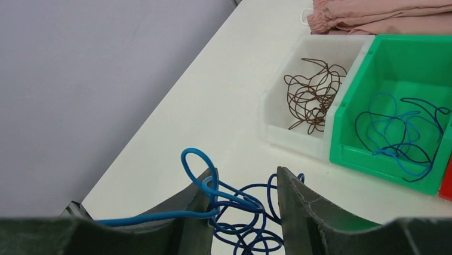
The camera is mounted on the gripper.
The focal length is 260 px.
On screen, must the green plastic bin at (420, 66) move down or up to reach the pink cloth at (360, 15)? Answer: Up.
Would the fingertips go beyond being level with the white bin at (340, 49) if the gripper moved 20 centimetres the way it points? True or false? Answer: False.
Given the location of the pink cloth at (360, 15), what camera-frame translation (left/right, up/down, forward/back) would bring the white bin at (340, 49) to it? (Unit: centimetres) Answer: 3.5 centimetres to the right / 5.8 centimetres up / 1.0 centimetres forward.
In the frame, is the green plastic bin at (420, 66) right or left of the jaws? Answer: Right.
